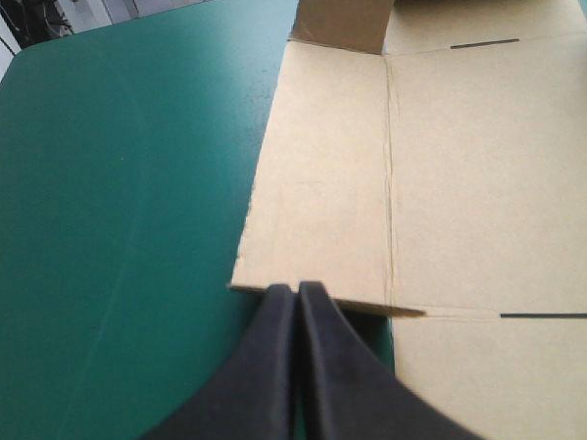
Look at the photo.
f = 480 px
Is pixel (519, 240) or pixel (222, 304) the nearer one?
Answer:
Pixel (519, 240) is nearer the lens.
Compared with pixel (418, 341), is pixel (184, 163) closer to the camera?
Answer:
No
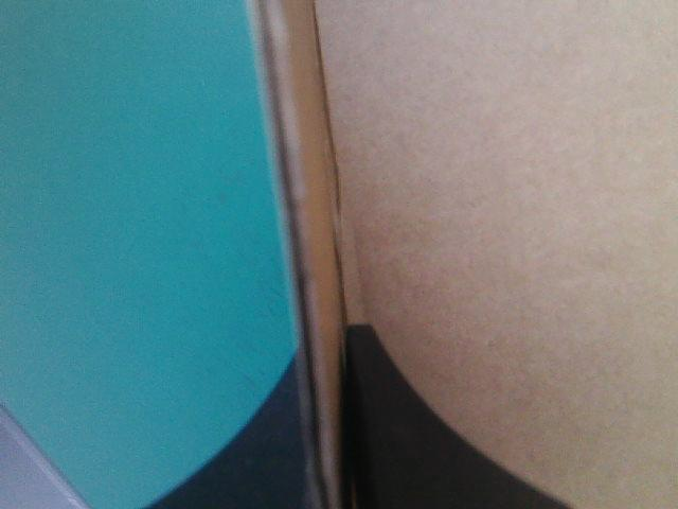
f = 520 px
Is pixel (183, 450) or pixel (539, 344) the nearer one?
Answer:
Pixel (539, 344) is nearer the lens.
Compared with pixel (578, 316), is pixel (265, 484) closer to the camera?
Answer:
Yes
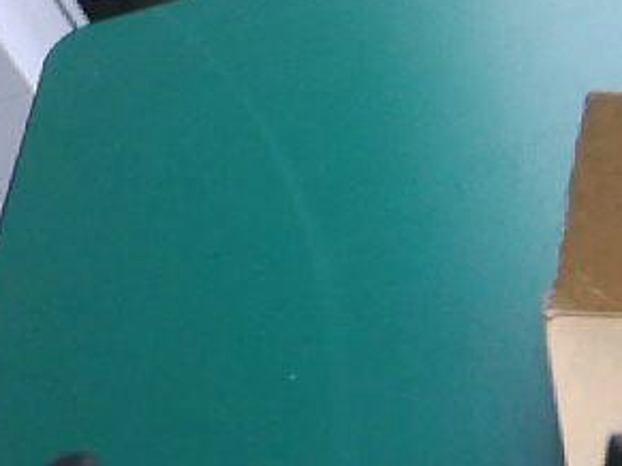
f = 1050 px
Is pixel (33, 144) or pixel (529, 184) the nearer one?
Answer:
Pixel (529, 184) is nearer the lens.
Compared with pixel (30, 364), is pixel (287, 13) closer to the camera?
Answer:
No
